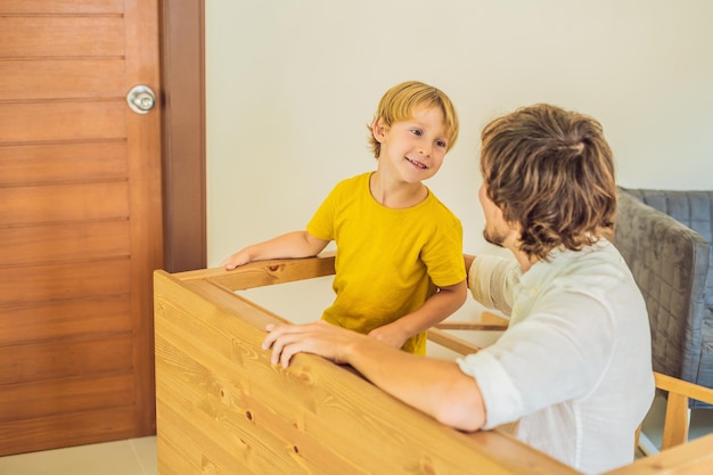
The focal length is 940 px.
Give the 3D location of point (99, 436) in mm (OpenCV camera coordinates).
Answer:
(-811, 629, 2959)

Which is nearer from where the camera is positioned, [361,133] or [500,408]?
[500,408]

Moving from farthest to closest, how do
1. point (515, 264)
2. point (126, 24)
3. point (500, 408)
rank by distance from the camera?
point (126, 24) > point (515, 264) > point (500, 408)

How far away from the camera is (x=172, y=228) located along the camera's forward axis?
9.14ft

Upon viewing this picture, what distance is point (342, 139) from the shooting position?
121 inches

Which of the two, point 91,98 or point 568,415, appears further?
point 91,98

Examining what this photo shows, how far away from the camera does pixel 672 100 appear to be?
361cm

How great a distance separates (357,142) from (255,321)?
4.77 feet

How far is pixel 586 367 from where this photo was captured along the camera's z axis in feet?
4.47

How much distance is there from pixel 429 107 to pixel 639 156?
1.80 meters

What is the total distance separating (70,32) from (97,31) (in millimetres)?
75

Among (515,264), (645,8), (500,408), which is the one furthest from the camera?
(645,8)

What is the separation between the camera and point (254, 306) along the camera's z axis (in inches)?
72.9

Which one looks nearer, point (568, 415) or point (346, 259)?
point (568, 415)

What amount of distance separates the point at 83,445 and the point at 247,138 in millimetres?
1093

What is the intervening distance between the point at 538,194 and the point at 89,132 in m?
1.66

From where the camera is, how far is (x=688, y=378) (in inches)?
114

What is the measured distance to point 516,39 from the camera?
3.30 m

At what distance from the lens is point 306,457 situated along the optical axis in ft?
5.25

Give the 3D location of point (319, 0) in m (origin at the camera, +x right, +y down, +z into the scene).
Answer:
(-0.11, -0.74, 2.91)

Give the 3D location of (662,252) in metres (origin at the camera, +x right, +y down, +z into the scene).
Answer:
(0.96, 0.05, 2.93)

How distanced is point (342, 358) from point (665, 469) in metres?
0.53

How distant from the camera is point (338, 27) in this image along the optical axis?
2.97 metres
